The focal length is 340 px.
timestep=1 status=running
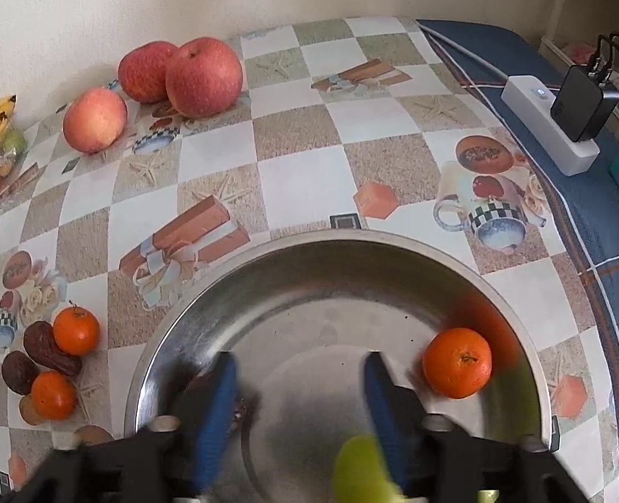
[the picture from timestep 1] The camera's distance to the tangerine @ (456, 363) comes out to 14.6 centimetres.
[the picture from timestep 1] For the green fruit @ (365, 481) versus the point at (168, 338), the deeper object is the point at (168, 338).
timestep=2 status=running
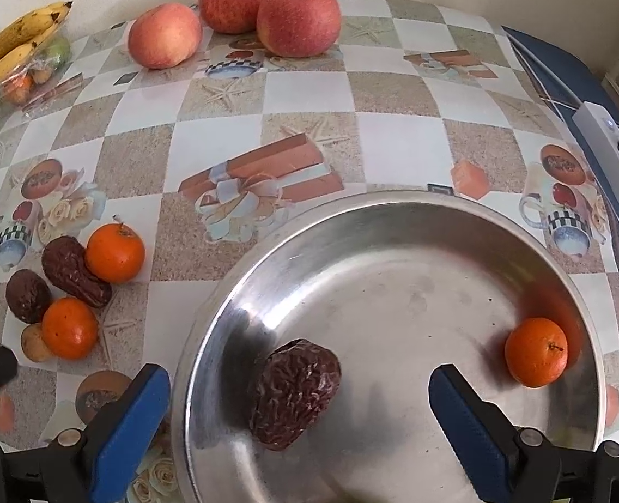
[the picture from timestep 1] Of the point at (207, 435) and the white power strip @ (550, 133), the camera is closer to the point at (207, 435).
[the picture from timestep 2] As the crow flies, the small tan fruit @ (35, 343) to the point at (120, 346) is 5.6 centimetres.
